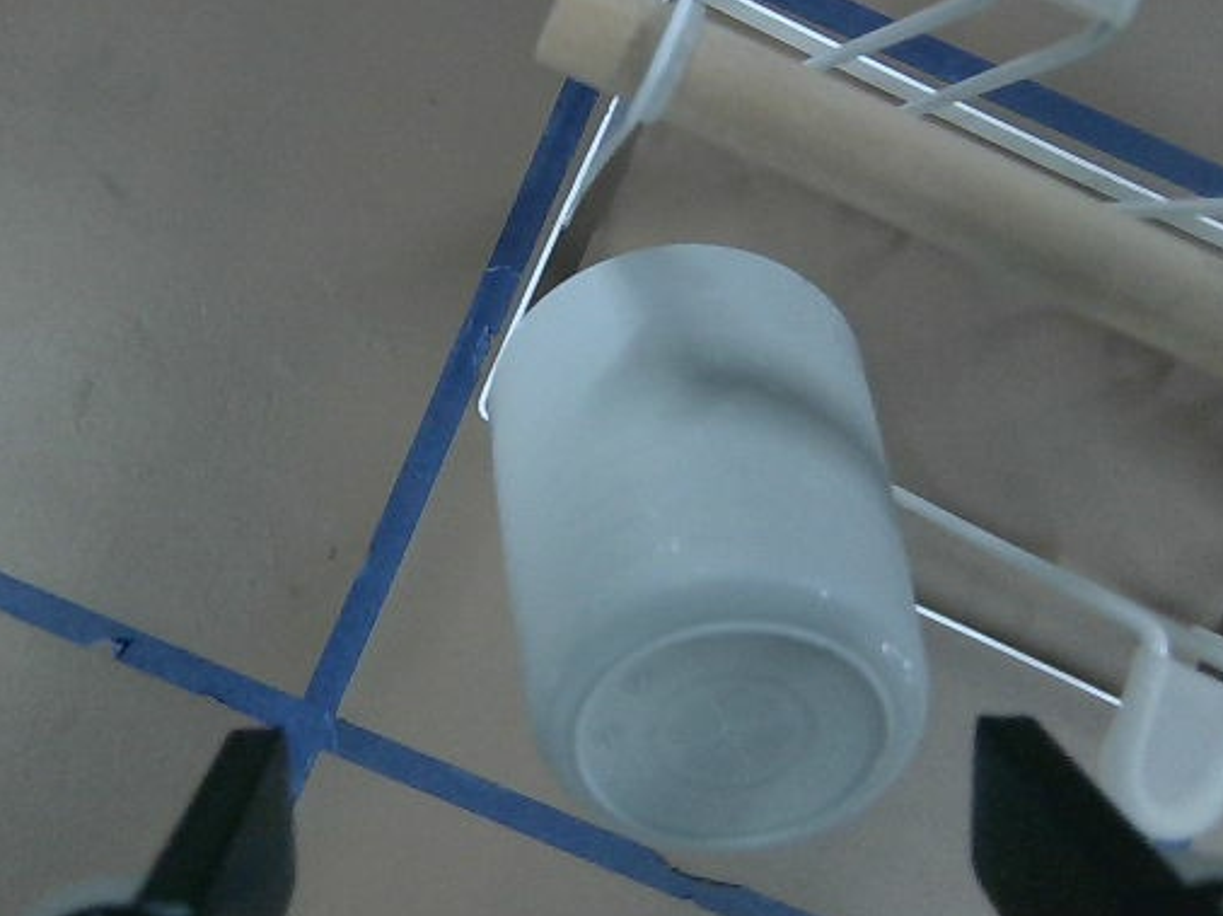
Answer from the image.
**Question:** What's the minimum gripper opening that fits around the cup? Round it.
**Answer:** 6 centimetres, roughly.

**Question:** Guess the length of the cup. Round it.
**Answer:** I'd say 10 centimetres.

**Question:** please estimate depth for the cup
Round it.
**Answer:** The cup sits about 15 centimetres away.

